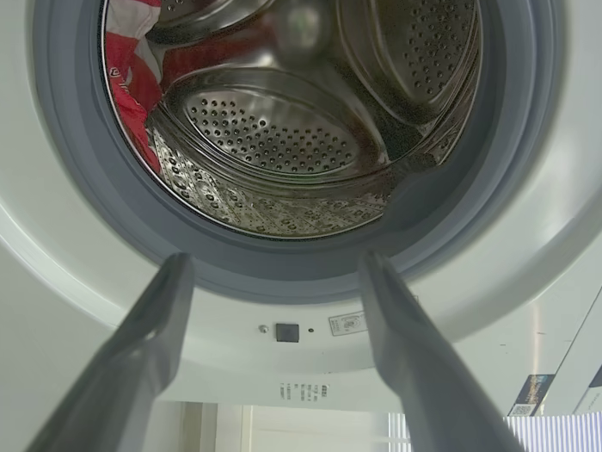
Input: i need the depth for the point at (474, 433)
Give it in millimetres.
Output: Close to 63 mm.
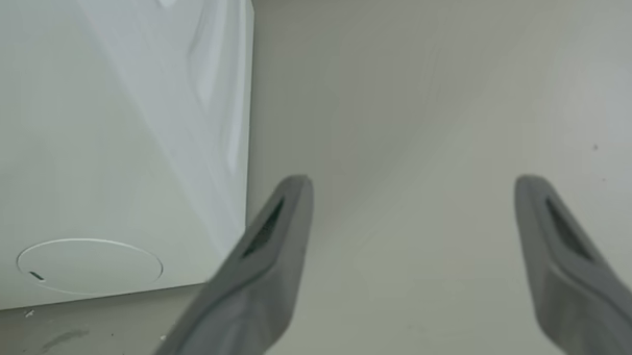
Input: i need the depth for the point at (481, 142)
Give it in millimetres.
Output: Close to 645 mm.
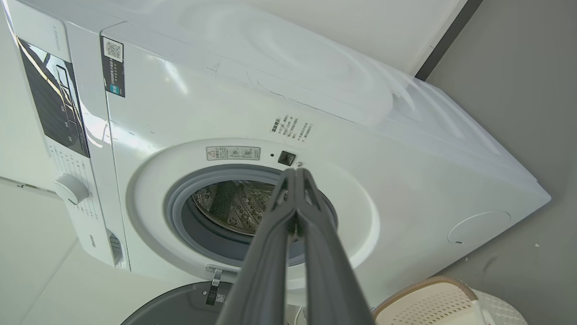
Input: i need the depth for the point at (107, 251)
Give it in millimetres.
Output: Close to 554 mm.
